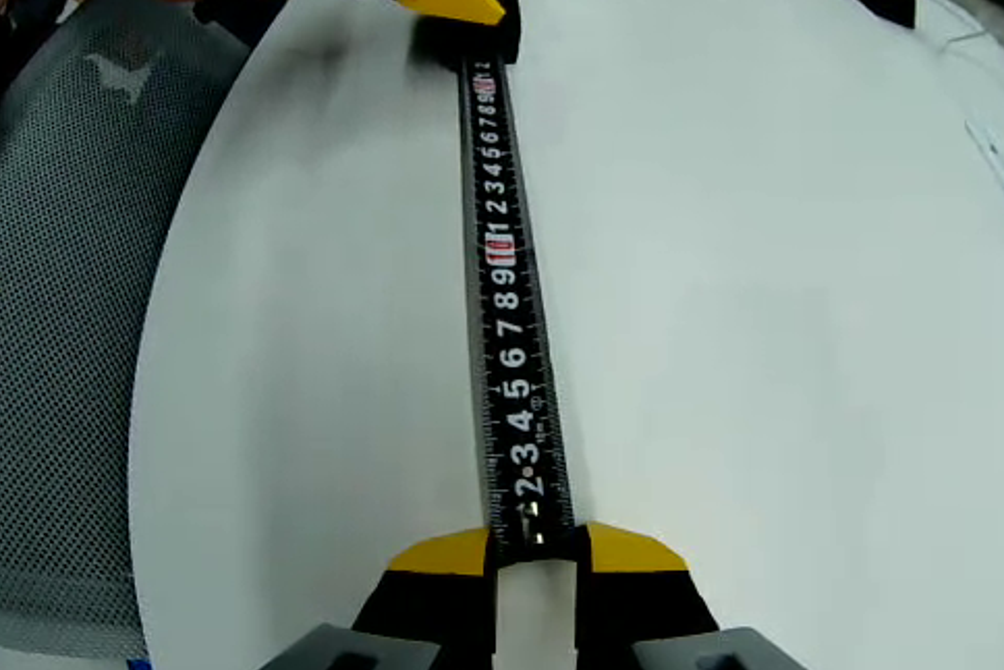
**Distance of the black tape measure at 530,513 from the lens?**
10.8cm.

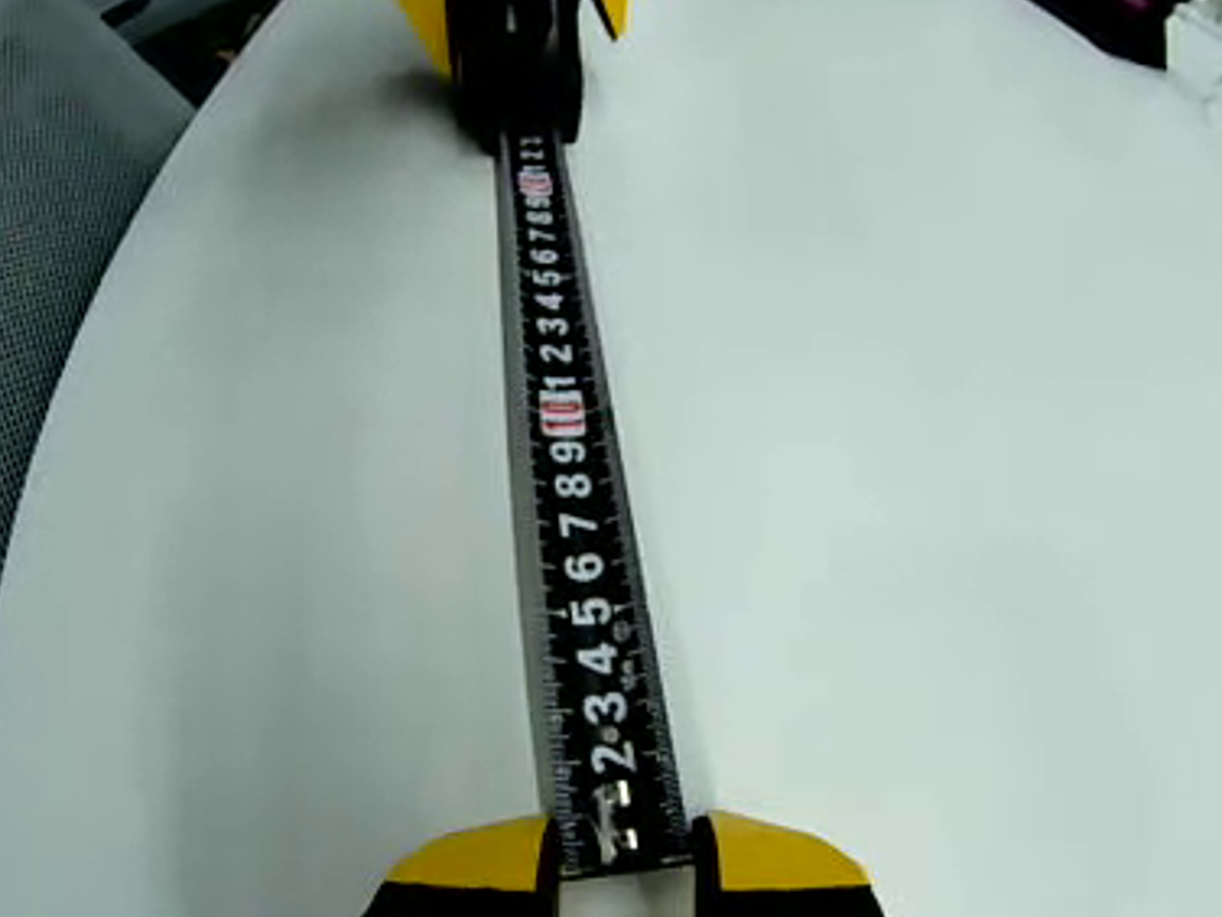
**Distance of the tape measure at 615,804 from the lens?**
11.5cm.

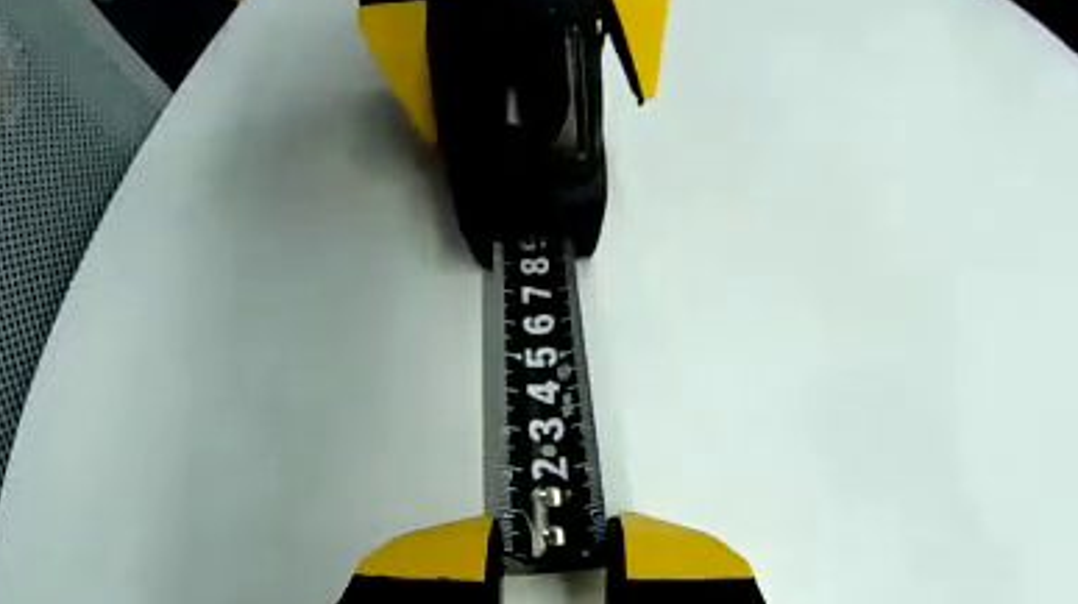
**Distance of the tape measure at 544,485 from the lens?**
12.2cm.

